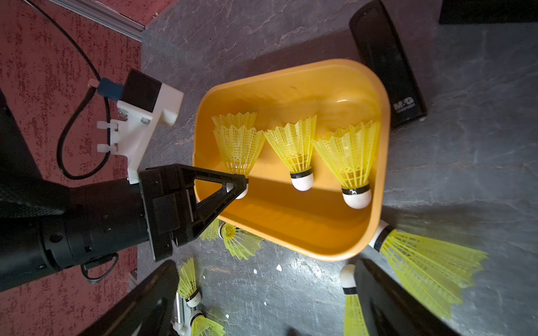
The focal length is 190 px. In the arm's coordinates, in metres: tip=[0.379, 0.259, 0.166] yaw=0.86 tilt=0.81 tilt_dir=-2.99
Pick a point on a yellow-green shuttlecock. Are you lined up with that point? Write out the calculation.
Yellow-green shuttlecock: at (187, 289)
Spot straight below the gripper: (348, 217)
Gap right in the picture ≈ -0.293 m
Gap up in the picture ≈ -0.173 m
Picture right, in the arm's axes = (cos(yaw), sin(yaw)) = (cos(0.86), sin(0.86)) = (0.652, 0.758)
Picture up, in the arm's axes = (-sin(yaw), cos(yaw)) = (-0.758, 0.652)
Move = gap right * picture right + gap up * picture up = -0.293 * (0.652, 0.758) + (-0.173) * (-0.758, 0.652) = (-0.060, -0.335) m
Target = tip + move = (0.379, 0.259) + (-0.060, -0.335) = (0.319, -0.076) m
Length of the move = sqrt((-0.060)^2 + (-0.335)^2) = 0.340 m
Lined up (within 0.02 m)? 0.340 >= 0.02, so no
